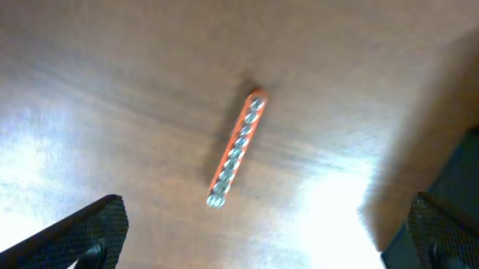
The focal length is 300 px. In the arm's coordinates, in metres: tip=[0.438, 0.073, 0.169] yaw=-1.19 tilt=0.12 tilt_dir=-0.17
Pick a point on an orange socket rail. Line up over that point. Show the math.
Orange socket rail: at (255, 102)
Where the gripper would land: (256, 70)
Gap right in the picture ≈ -0.001 m
Gap up in the picture ≈ -0.025 m
Picture right, in the arm's axes = (cos(yaw), sin(yaw)) = (cos(-1.19), sin(-1.19)) = (0.372, -0.928)
Picture up, in the arm's axes = (-sin(yaw), cos(yaw)) = (0.928, 0.372)
Move = gap right × picture right + gap up × picture up = -0.001 × (0.372, -0.928) + (-0.025) × (0.928, 0.372) = (-0.024, -0.008) m
Goal = tip + move = (0.438, 0.073) + (-0.024, -0.008) = (0.414, 0.065) m
Distance to move = √((-0.024)² + (-0.008)²) = 0.025 m
Lined up before moving (within 0.02 m)? 0.025 ≥ 0.02, so no
